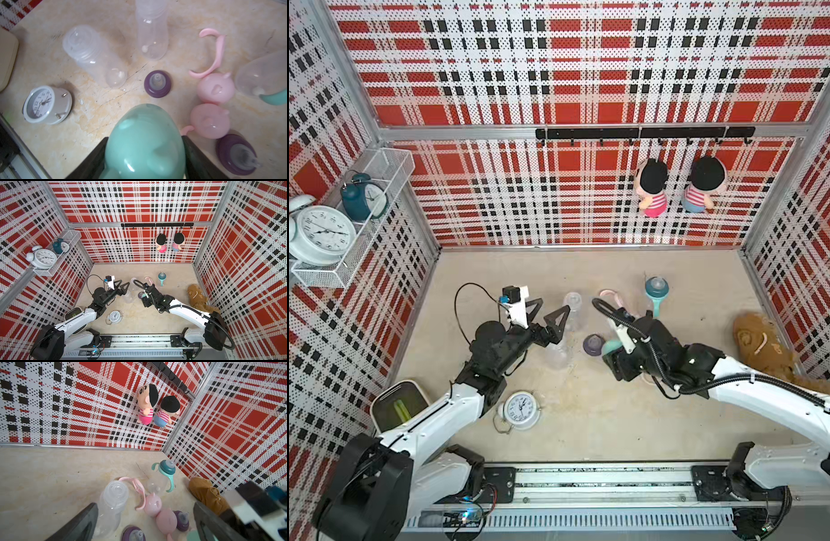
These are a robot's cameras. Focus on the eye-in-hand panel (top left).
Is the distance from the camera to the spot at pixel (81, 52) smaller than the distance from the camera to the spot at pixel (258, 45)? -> yes
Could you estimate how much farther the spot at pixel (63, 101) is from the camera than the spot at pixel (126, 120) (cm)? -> 16.1 centimetres
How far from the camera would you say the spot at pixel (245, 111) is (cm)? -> 23.1 centimetres
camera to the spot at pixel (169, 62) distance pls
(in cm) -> 28.0 centimetres
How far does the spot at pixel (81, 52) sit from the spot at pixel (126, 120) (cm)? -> 12.3 centimetres
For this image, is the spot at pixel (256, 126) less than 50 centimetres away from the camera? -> yes
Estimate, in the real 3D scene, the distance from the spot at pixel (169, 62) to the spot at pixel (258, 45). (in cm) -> 25.4 centimetres
